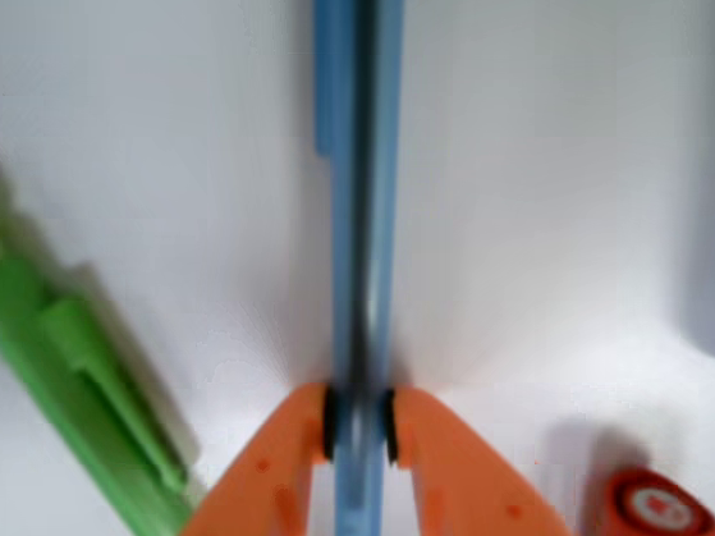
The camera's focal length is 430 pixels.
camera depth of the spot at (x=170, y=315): 2.5 inches
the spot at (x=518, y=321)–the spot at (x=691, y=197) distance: 1.1 inches
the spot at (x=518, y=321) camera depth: 2.6 inches
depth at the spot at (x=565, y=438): 2.8 inches
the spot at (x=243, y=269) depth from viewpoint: 2.4 inches
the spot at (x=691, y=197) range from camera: 2.3 inches
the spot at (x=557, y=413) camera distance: 2.7 inches
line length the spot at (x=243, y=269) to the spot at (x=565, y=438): 2.3 inches
